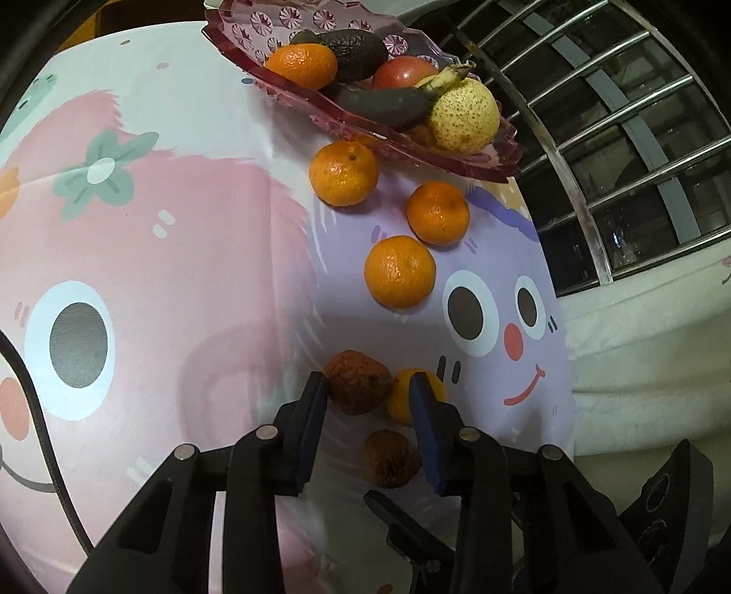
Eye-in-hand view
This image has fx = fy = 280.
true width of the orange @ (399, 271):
3.8 cm
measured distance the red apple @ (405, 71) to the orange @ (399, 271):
17.5 cm
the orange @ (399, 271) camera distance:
14.0 cm
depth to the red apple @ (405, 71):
16.4 cm
